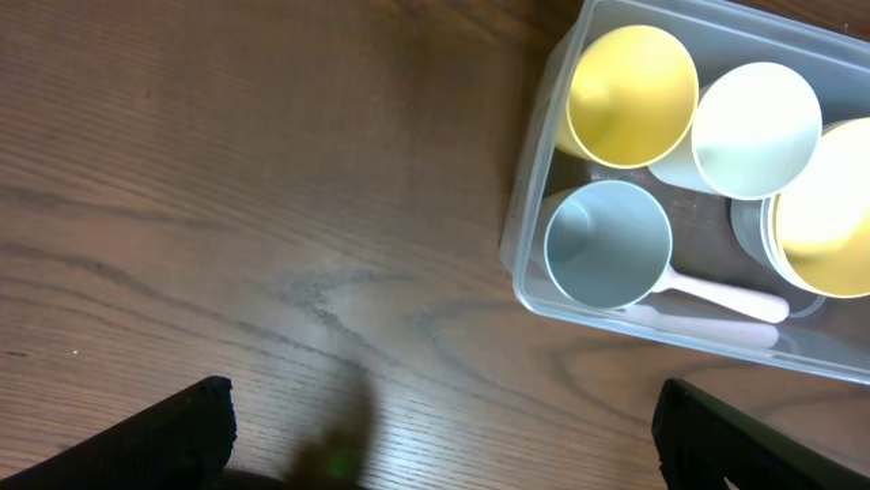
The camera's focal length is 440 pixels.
Reaching the yellow bowl @ (632, 97) means the fingers travel 13 centimetres to the right, 3 centimetres up and 23 centimetres forward.
The remaining forward travel before the fingers are even with the white cup @ (741, 155) is 19 centimetres.
Viewed through the wrist-mounted camera, the container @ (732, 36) is displaced vertically from the gripper's boresight by 7 centimetres up.
